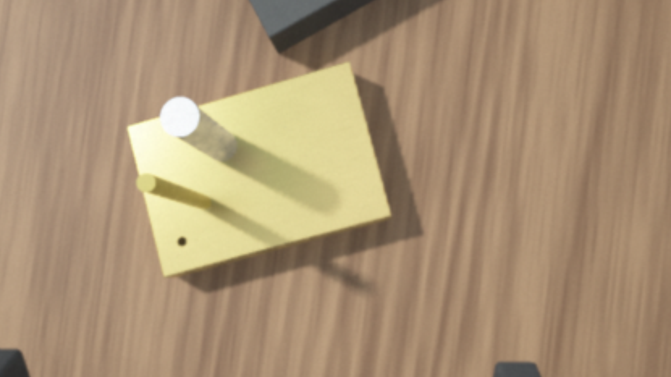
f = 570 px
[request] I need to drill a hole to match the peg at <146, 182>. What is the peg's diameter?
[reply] Roughly 0.6 centimetres
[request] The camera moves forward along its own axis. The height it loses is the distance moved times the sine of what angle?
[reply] Roughly 79°
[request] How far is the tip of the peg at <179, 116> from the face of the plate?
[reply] Roughly 4.5 centimetres
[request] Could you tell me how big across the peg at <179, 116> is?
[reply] Roughly 1.3 centimetres
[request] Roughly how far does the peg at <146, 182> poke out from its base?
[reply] Roughly 5.4 centimetres
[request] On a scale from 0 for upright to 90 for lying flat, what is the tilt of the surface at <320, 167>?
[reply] Roughly 90°
